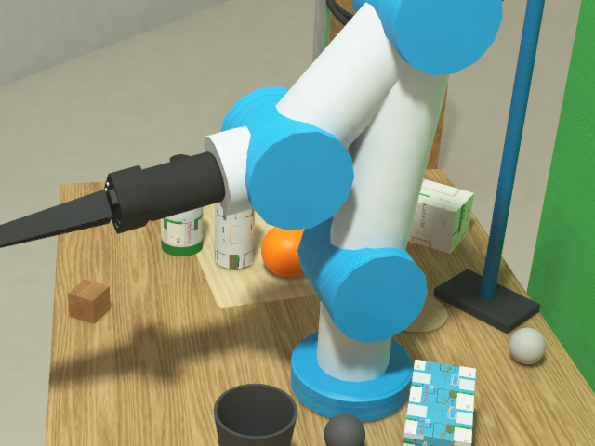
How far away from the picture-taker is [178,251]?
1.357 meters

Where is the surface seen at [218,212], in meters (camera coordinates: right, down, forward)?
(-0.103, -0.014, 1.301)

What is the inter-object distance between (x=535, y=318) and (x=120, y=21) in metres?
3.581

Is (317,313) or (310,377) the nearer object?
(310,377)

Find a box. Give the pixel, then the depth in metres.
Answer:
[440,405], 0.987 metres

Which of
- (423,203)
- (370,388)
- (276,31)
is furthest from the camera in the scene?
(276,31)

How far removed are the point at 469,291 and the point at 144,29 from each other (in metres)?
3.652

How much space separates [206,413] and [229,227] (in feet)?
0.977

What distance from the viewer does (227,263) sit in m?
1.328

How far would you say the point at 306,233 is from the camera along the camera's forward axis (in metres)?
1.078

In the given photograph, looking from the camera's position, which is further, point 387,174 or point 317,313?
point 317,313

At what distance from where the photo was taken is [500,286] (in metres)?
1.303

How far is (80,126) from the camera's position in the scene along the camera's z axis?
3.722 meters

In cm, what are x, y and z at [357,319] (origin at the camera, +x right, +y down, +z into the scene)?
(6.1, 9.8, 101.9)

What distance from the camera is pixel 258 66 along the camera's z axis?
4.361 metres

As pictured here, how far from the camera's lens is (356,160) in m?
0.980

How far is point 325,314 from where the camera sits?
1.067 metres

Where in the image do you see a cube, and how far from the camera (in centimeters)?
(89, 301), 120.0 centimeters

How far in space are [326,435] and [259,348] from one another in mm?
195
